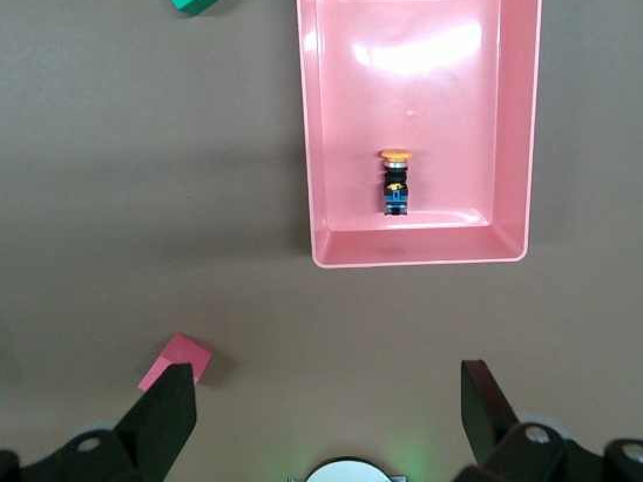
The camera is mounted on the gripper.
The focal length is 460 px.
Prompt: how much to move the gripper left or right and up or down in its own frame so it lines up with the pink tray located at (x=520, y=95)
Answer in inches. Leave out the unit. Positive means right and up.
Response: (7.5, 5.4)

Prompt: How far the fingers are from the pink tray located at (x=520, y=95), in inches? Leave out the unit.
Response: 16.4

